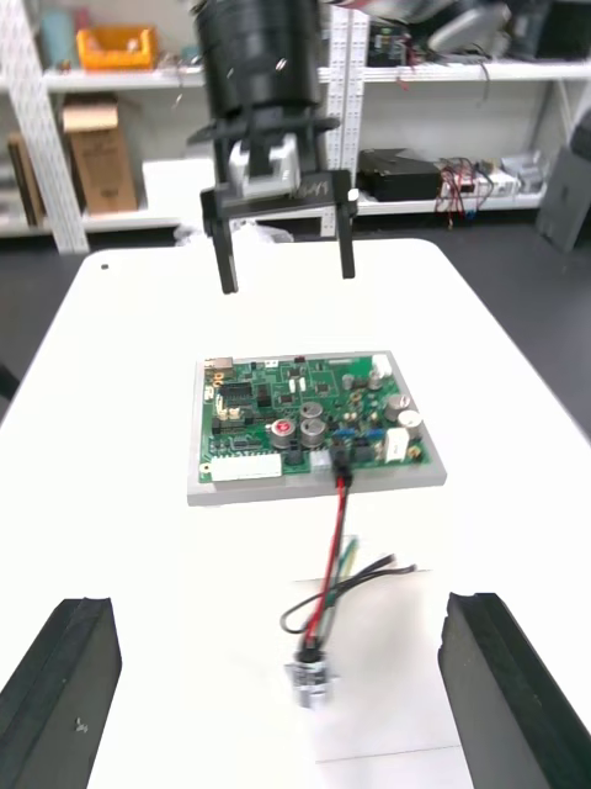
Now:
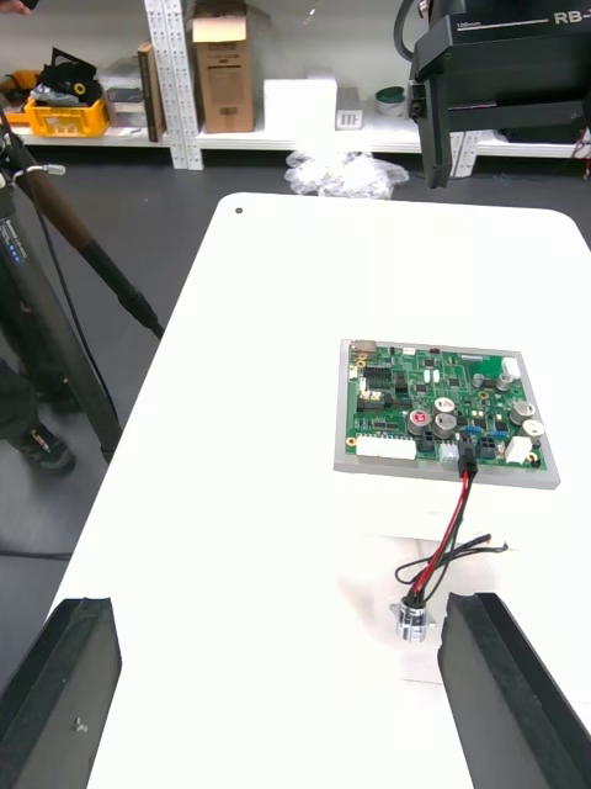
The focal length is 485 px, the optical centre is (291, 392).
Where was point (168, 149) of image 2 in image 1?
[51, 235]
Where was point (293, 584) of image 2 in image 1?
[168, 665]
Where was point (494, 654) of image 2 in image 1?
on the gripper
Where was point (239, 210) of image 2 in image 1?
[105, 266]
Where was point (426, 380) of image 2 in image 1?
[292, 390]
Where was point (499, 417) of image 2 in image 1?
[374, 416]
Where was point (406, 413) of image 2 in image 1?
[269, 426]
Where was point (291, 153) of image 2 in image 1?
[177, 227]
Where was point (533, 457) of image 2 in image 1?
[415, 452]
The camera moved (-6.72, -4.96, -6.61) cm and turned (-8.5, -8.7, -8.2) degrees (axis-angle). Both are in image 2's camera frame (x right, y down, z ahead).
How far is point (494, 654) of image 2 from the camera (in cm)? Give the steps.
Match in image 1: it moves with the camera, so can't triangulate
Depth ~ 8.9 cm
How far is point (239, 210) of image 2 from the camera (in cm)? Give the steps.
Match in image 1: (105, 266)
Lens distortion: small
Without the rotation = (105, 266) rotated by (8.5, 8.7, 8.2) degrees = (203, 172)
Parallax in y = 172 - 210 = -38 px
Pixels from centre = 172 - 392 = -220 px
Depth = (focal length * move down - pixels from centre * move ahead) / parallax = (485 * (-4.96) - (-220) * (-6.61)) / (-38) = (-2405.6 - 1454.2) / (-38) = -3859.8 / (-38) = 101.6 cm
